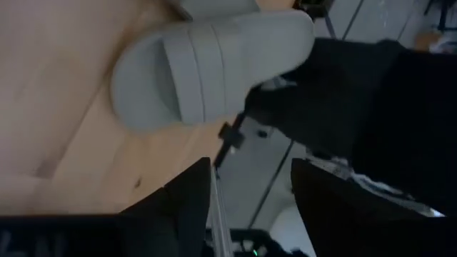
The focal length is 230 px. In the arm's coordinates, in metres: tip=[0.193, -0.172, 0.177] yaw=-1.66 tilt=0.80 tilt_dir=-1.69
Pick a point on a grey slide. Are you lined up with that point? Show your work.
Grey slide: pixel (189, 71)
Going straight down, the gripper lands at: (106, 103)
Gap right in the image ≈ 0.055 m
Gap up in the image ≈ 0.032 m
Image right, in the arm's axes = (cos(yaw), sin(yaw)) = (cos(-1.66), sin(-1.66)) = (-0.089, -0.996)
Image up, in the arm's axes = (-sin(yaw), cos(yaw)) = (0.996, -0.089)
Move = gap right × image right + gap up × image up = 0.055 × (-0.089, -0.996) + 0.032 × (0.996, -0.089) = (0.027, -0.058) m
Target = tip + move = (0.193, -0.172) + (0.027, -0.058) = (0.220, -0.230) m
Distance to move = √(0.027² + (-0.058)²) = 0.064 m
Lined up (within 0.02 m)? 0.064 ≥ 0.02, so no
